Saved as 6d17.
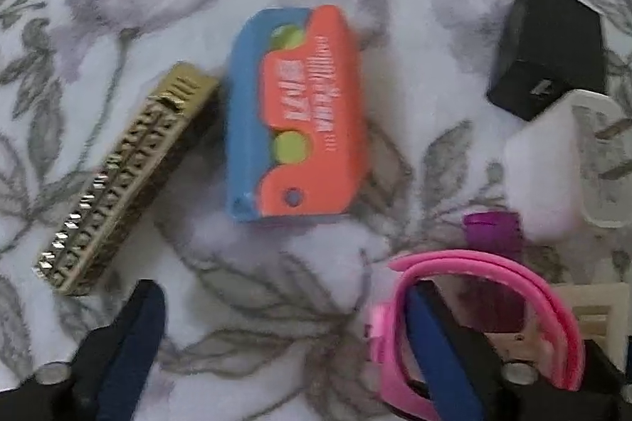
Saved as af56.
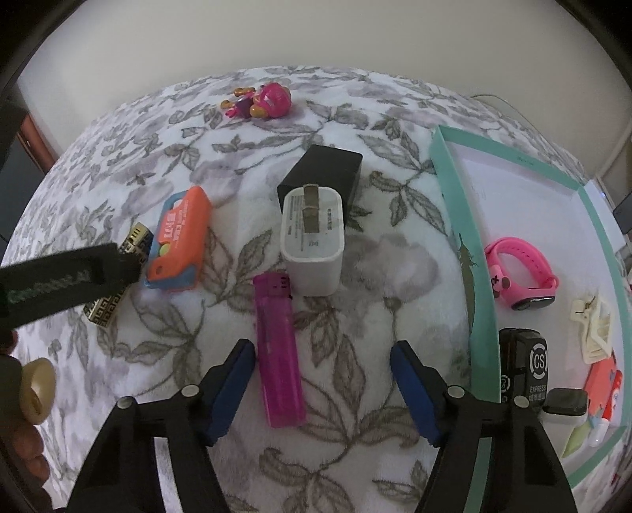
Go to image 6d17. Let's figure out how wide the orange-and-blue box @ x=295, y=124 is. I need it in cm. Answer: Probably around 4.3 centimetres.
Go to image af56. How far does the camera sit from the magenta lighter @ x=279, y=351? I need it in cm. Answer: I'd say 11.4 centimetres.
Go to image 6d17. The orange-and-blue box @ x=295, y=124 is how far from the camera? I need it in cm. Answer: It's about 12.8 centimetres away.
